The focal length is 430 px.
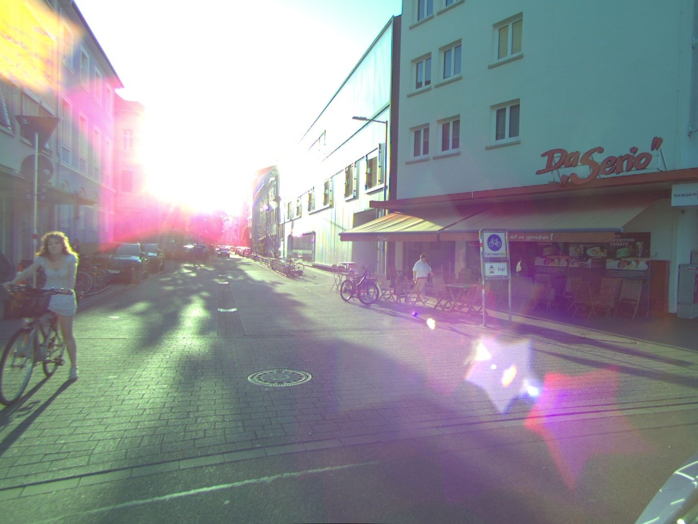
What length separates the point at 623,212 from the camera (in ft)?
34.0

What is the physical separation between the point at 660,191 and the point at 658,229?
1.03 meters

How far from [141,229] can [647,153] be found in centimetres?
4221

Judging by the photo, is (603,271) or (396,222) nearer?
(603,271)

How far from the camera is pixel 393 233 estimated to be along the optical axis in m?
14.7

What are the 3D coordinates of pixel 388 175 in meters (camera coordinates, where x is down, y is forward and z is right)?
(-3.85, 19.99, 1.79)

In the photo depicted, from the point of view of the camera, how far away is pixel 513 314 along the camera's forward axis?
37.4 ft

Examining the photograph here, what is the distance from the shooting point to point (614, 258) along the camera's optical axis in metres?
12.2

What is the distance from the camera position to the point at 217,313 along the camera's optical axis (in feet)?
36.0

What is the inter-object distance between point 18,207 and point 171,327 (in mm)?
11392

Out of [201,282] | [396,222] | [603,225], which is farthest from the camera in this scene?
[201,282]

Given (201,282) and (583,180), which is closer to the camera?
(583,180)

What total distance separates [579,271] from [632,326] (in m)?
3.58

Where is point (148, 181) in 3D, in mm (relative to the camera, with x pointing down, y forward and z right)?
(-8170, 45150, -21172)

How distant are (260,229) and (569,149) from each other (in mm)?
63803

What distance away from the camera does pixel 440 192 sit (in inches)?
685

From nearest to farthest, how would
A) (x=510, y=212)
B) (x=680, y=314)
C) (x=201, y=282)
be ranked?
(x=680, y=314), (x=510, y=212), (x=201, y=282)

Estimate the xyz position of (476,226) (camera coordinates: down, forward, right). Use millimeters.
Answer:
(-953, 12335, 3609)

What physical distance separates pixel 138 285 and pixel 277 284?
596 centimetres

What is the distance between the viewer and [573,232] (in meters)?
10.2

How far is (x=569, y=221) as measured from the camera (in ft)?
35.2

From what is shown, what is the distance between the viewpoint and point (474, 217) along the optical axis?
1369cm
